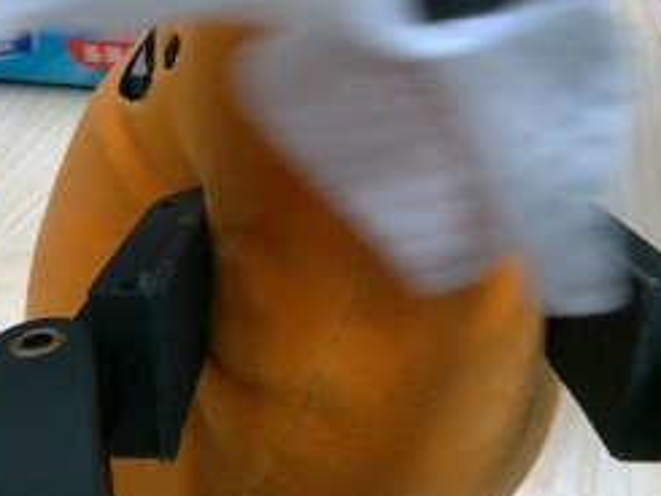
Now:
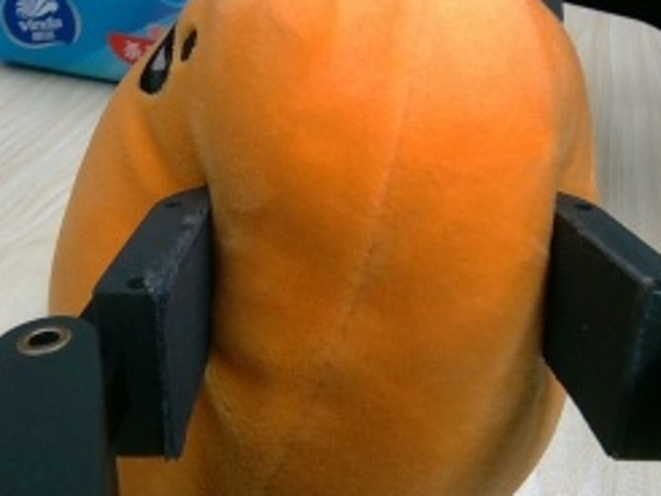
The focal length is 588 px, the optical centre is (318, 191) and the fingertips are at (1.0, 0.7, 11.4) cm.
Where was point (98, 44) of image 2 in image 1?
[57, 51]
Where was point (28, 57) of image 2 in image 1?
out of view
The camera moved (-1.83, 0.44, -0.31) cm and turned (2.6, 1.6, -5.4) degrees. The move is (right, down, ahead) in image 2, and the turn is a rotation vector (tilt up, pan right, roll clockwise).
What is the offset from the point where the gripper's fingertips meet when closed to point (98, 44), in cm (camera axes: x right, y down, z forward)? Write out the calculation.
In image 1: (57, 51)
Lens distortion: small
With the camera's turn undone = (57, 51) rotated by (-2.6, -1.6, 5.4) degrees = (53, 53)
Shift in x = 53 - 98 = -45 px
Pixels from centre = 53 - 318 = -265 px
Depth = (focal length * move right - pixels from centre * move ahead) / shift = (588 * (-1.83) - (-265) * (-0.31)) / (-45) = (-1076.04 - 82.15) / (-45) = -1158.19 / (-45) = 25.7 cm
Right of the camera = (x - centre x) * depth / focal length = (98 - 318) * 25.7 / 588 = -9.6 cm
Down from the camera = (y - centre y) * depth / focal length = (44 - 191) * 25.7 / 588 = -6.4 cm
From the fingertips = (right, down, depth) - fingertips = (-9.6, -6.4, 25.7) - (1.0, 0.7, 11.4) = (-10.6, -7.1, 14.3) cm
Between the fingers? no
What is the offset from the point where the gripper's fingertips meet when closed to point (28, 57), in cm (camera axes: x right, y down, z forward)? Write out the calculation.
In image 1: out of view, so can't triangulate
Estimated depth: about 26.9 cm
Right of the camera: about -13.4 cm
Down from the camera: about -6.2 cm
From the fingertips = (right, down, depth) - fingertips = (-13.4, -6.2, 26.9) - (1.0, 0.7, 11.4) = (-14.4, -6.9, 15.5) cm
Between the fingers? no
